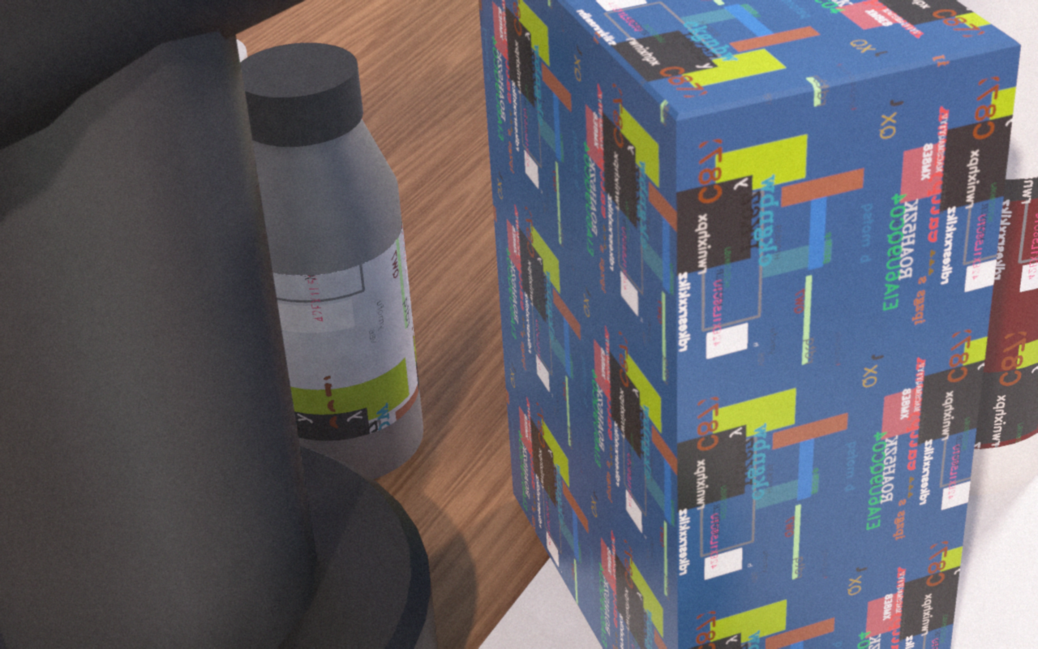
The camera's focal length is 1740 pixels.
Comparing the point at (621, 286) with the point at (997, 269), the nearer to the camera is the point at (621, 286).
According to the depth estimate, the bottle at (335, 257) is 42.3 cm from the camera.
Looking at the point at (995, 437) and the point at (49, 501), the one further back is the point at (995, 437).
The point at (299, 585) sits 36.5 cm from the camera.
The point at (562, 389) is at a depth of 38.6 cm.
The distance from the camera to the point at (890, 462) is 34.3 cm.
